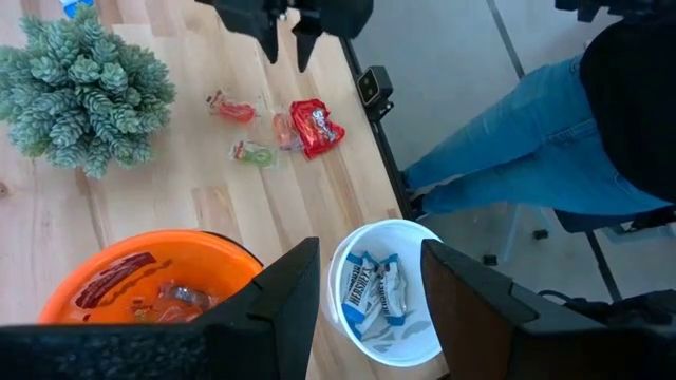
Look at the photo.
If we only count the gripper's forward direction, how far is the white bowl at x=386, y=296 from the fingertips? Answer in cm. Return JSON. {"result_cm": 26.3}
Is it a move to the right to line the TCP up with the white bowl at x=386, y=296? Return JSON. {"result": true}
